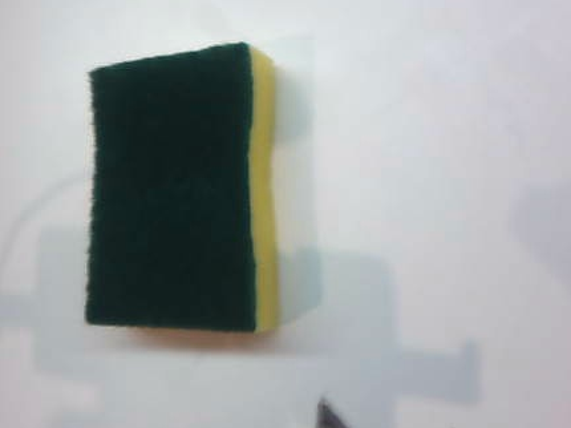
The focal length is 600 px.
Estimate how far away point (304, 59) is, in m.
0.242
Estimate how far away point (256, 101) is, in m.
0.224
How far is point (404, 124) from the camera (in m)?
0.221
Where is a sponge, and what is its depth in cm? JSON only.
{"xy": [182, 227], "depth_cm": 22.6}
